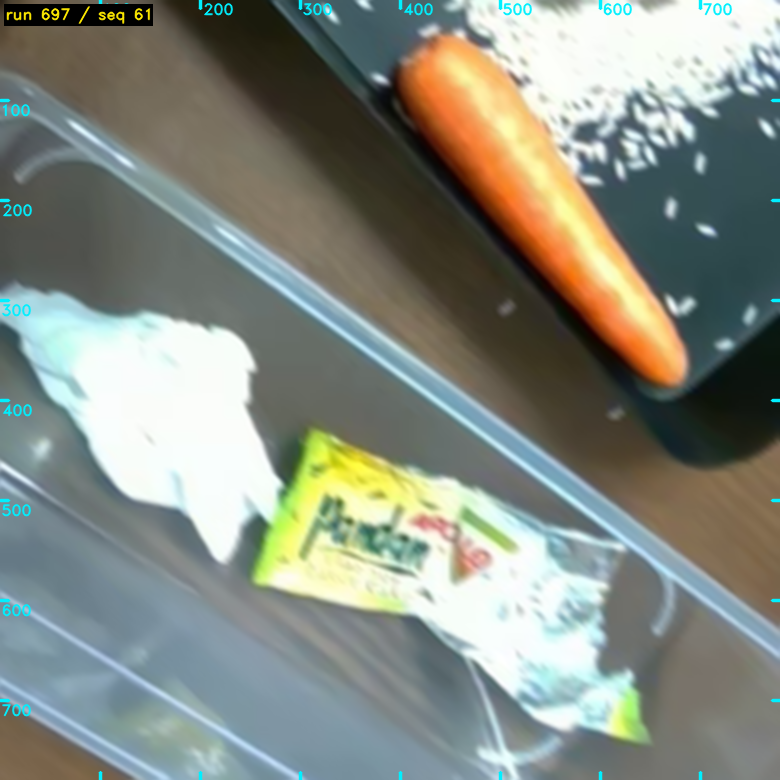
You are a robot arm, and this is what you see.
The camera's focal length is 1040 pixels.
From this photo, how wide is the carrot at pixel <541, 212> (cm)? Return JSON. {"answer_cm": 2.8}
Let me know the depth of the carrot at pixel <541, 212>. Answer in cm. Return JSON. {"answer_cm": 32.2}
